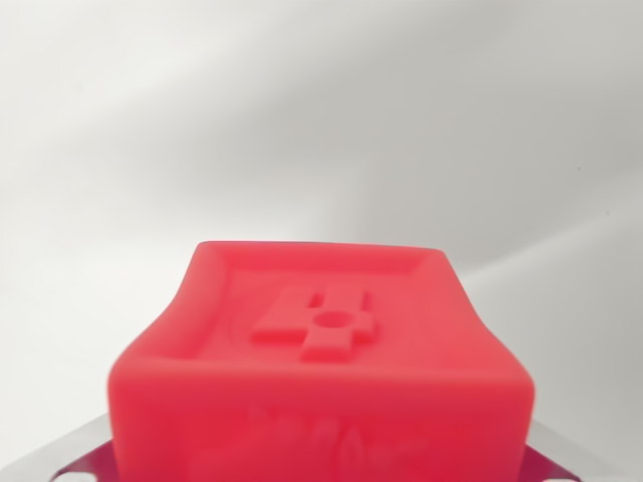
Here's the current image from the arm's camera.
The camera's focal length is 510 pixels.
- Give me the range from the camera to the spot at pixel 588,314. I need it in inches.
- Roughly 7.6 inches from the viewpoint.
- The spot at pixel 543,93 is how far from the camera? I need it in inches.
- Approximately 6.7 inches.
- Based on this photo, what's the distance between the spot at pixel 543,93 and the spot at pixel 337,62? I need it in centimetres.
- Around 6.9 centimetres, point to point.
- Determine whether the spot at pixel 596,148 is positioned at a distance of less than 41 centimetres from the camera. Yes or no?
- Yes
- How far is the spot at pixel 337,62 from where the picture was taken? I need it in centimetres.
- The spot at pixel 337,62 sits about 16.7 centimetres away.
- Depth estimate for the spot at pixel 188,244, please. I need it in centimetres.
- Around 18.5 centimetres.
